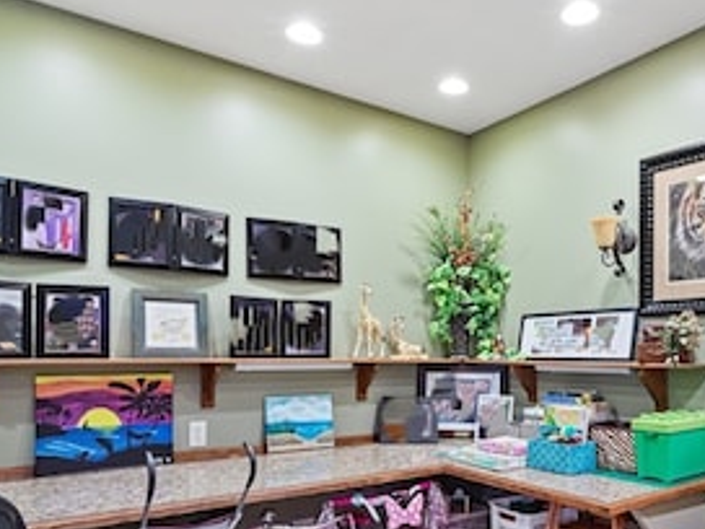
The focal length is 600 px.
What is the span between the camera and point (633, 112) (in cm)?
298

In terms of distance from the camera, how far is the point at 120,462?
2.89m

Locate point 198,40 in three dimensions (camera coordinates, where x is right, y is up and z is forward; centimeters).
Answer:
(-67, 102, 327)

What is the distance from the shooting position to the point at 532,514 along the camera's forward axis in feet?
8.75

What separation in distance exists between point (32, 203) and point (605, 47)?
8.82 ft

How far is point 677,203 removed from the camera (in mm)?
2663

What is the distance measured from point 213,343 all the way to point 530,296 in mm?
1795

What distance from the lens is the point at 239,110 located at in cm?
346

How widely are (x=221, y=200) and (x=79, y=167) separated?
0.62 meters

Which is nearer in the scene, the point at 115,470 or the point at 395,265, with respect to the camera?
the point at 115,470

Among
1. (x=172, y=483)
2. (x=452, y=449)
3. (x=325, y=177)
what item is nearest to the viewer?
(x=172, y=483)

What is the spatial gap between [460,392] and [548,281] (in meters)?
0.86

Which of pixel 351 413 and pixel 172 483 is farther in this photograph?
pixel 351 413

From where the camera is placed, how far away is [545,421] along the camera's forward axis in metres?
2.86

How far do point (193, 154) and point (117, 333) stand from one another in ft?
3.13

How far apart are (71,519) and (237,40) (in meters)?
2.23

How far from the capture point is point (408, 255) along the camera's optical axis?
3818 millimetres

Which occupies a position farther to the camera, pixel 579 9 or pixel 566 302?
pixel 566 302

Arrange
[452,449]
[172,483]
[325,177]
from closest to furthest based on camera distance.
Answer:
[172,483]
[452,449]
[325,177]

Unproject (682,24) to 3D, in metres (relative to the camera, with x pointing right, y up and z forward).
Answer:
(1.53, 1.08, 2.68)

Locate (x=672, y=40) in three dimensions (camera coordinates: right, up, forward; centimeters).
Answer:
(156, 106, 281)

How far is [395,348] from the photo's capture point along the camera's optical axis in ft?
11.8

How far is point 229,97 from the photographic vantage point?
3.44 metres
